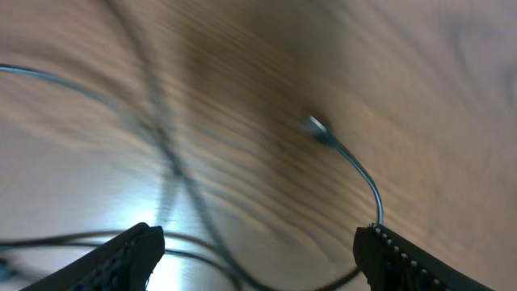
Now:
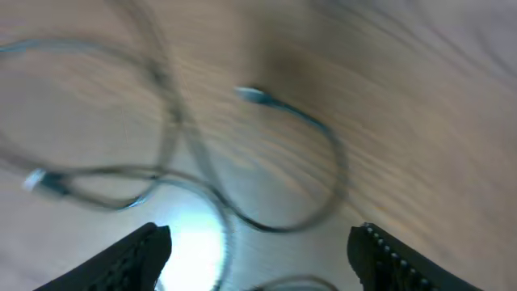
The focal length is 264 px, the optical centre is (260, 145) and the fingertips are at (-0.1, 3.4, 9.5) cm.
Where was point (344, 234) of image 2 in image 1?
out of view
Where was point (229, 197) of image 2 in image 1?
[240, 263]
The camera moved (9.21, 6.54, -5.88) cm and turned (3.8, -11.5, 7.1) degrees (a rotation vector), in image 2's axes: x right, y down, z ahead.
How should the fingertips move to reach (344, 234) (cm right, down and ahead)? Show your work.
Same point in image 1: out of view, so can't triangulate
Estimated depth ≈ 28.0 cm
Right of the camera = (x − centre x) × depth / focal length = (344 − 260) × 28.0 / 264 = 8.9 cm
Down from the camera = (y − centre y) × depth / focal length = (234 − 145) × 28.0 / 264 = 9.4 cm
Offset = (right, down, depth) − fingertips = (8.9, 9.4, 28.0) − (-0.1, 3.4, 9.5) = (9.0, 6.0, 18.5) cm
Would the fingertips close on that exact spot? no
